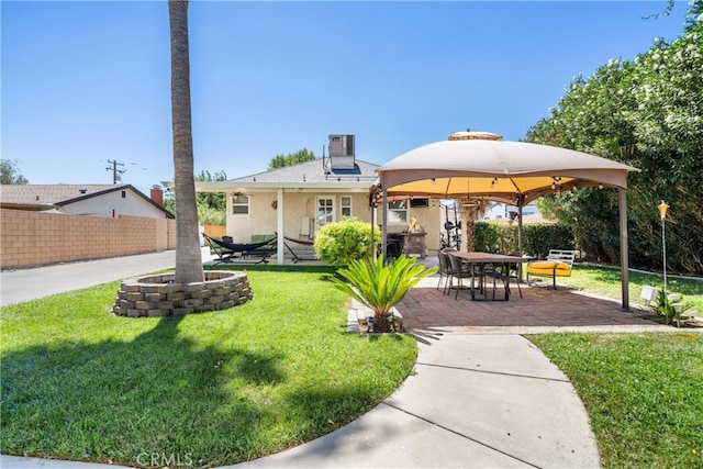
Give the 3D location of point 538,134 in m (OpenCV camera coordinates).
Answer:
(8.07, -4.31, 14.18)

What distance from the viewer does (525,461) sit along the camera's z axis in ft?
6.97

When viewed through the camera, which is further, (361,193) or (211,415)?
(361,193)

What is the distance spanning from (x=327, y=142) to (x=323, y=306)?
14.2 meters

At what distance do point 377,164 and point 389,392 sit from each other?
53.9 feet

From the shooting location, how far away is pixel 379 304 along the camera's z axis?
4668mm

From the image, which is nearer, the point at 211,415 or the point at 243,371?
the point at 211,415

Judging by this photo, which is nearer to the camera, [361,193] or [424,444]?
[424,444]

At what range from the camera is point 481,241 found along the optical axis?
1511 centimetres

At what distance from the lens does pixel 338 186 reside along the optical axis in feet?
39.9

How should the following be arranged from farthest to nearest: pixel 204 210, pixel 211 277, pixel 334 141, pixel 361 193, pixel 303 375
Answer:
pixel 204 210, pixel 334 141, pixel 361 193, pixel 211 277, pixel 303 375

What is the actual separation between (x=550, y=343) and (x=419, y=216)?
11.8m

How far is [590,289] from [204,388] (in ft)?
28.5

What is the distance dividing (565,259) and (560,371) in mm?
6765

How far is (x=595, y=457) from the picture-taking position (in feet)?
7.16

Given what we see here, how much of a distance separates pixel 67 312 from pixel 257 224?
10.2 metres

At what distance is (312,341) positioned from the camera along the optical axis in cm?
418

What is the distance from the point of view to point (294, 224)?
50.4 ft

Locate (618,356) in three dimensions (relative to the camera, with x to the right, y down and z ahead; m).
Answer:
(2.95, 1.34, 3.62)

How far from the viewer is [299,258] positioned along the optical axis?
571 inches

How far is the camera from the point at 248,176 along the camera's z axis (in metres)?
15.9

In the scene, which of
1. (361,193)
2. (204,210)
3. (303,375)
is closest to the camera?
(303,375)

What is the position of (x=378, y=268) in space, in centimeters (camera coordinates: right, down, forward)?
(40, 50, 487)
